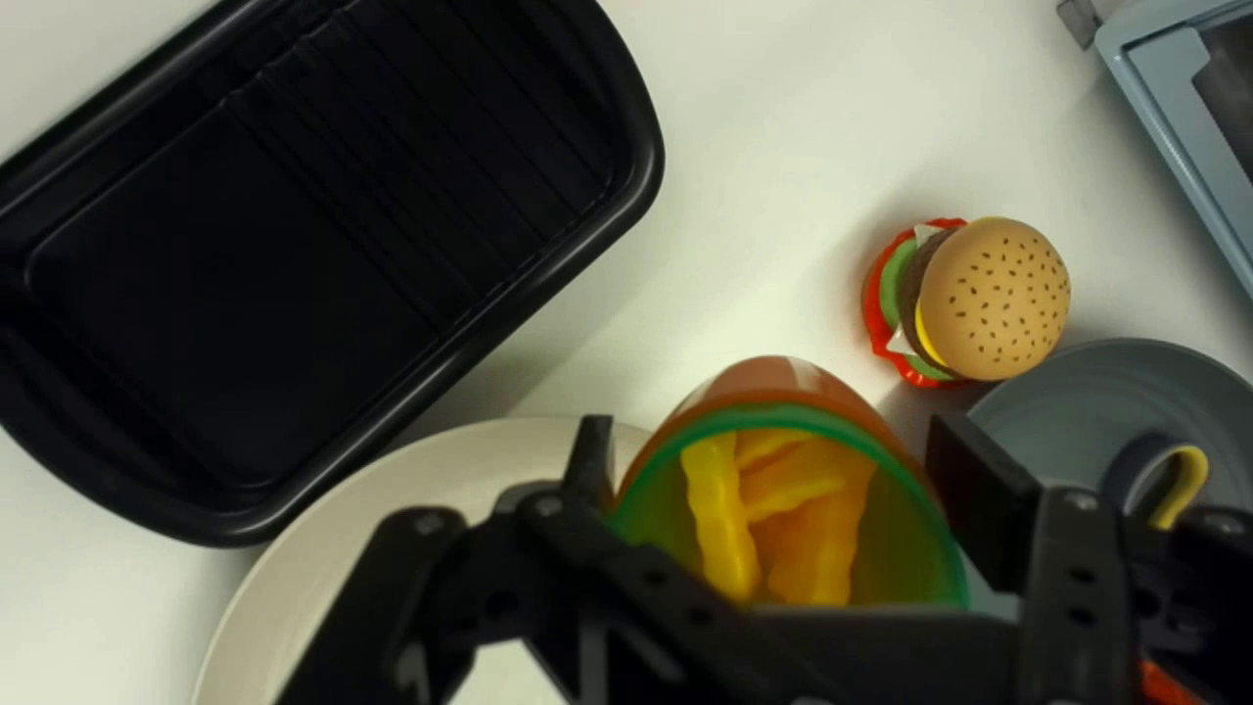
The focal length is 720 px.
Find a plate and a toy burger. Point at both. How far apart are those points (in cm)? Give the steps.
Plate: at (450, 471), depth ~ 27.2 cm
Toy burger: at (967, 282), depth ~ 28.3 cm
Gap in the image plane ~ 21.4 cm
Depth gap = 28.3 - 27.2 = 1.1 cm
Total distance = sqrt(gap in the image plane**2 + depth gap**2) = sqrt(21.4**2 + 1.1**2) = 21.4 cm
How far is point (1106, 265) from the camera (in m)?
0.365
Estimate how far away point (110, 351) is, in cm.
26.7
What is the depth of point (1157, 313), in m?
0.375
